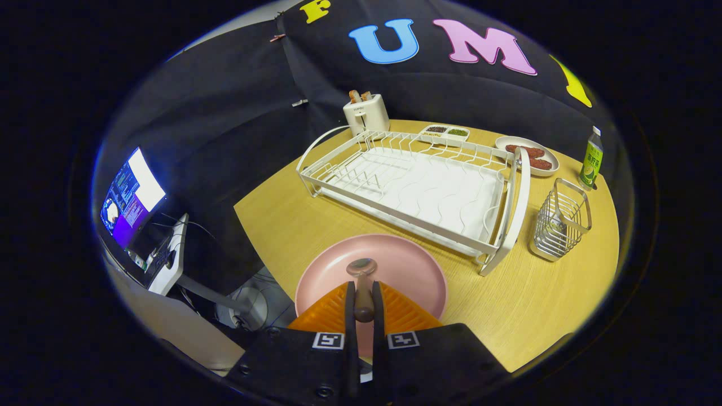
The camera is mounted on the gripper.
**Question:** Depth of pixel (293, 85) minus depth of pixel (313, 251)?
**Answer:** 456 millimeters.

**Question:** Is pixel (301, 138) at a shallower depth than pixel (374, 157)?
**Answer:** No.

**Question:** Distance from camera to pixel (360, 137): does it exceed 300 millimeters?
**Answer:** Yes.

